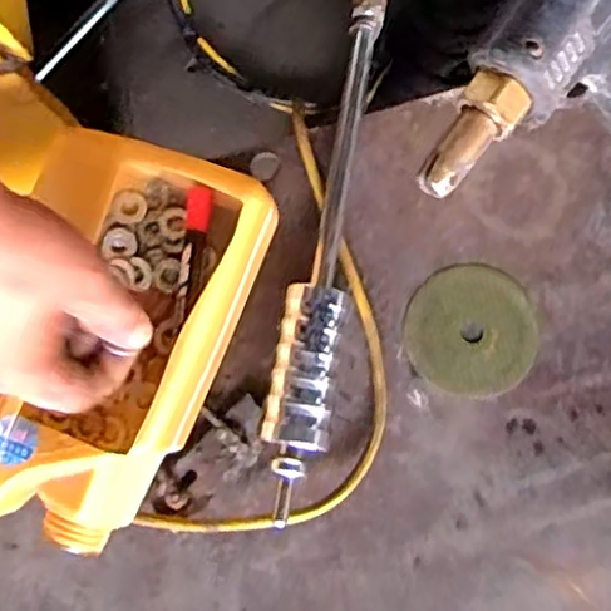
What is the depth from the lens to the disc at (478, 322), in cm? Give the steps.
Opposite edges: (402, 330), (538, 330)
True size across the line of sight ≈ 9.3 cm
Size in pixels = 538 - 402 = 136 px
Focal length ≈ 770 px
Depth = focal length × true size / size in pixels = 770 × 9.3 / 136 = 52.7 cm
